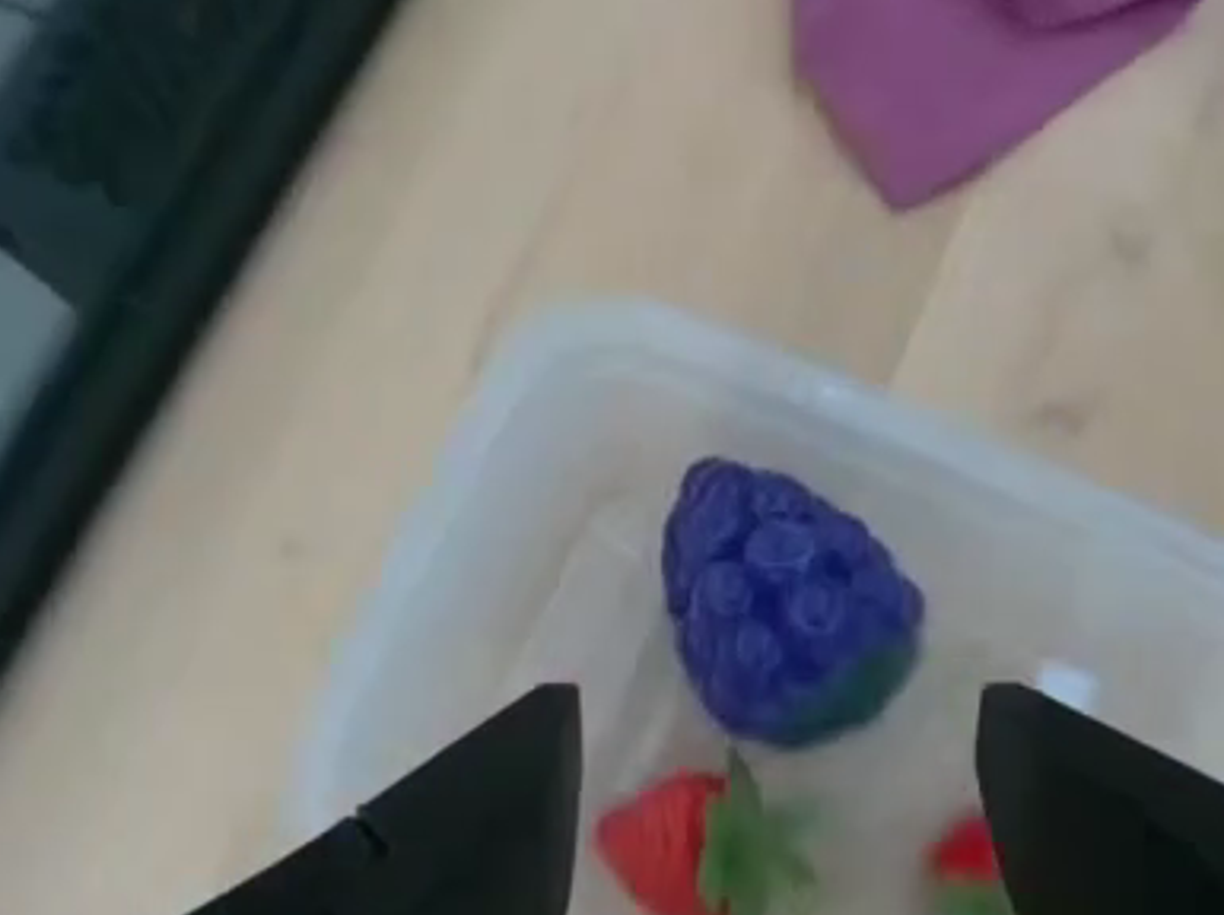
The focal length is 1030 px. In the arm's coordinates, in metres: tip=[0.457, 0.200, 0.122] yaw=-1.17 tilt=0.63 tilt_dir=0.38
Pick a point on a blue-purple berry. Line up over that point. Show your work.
Blue-purple berry: pixel (783, 598)
Spot straight below the gripper: (746, 794)
Offset right in the picture: about 0.007 m
Offset up in the picture: about 0.034 m
Picture right, in the arm's axes = (cos(yaw), sin(yaw)) = (cos(-1.17), sin(-1.17)) = (0.390, -0.921)
Picture up, in the arm's axes = (-sin(yaw), cos(yaw)) = (0.921, 0.390)
Move = offset right * picture right + offset up * picture up = 0.007 * (0.390, -0.921) + 0.034 * (0.921, 0.390) = (0.034, 0.007) m
Target = tip + move = (0.457, 0.200) + (0.034, 0.007) = (0.491, 0.207) m
Distance to move = sqrt(0.034^2 + 0.007^2) = 0.035 m
Lined up to begin with (within 0.02 m)? 0.035 >= 0.02, so no
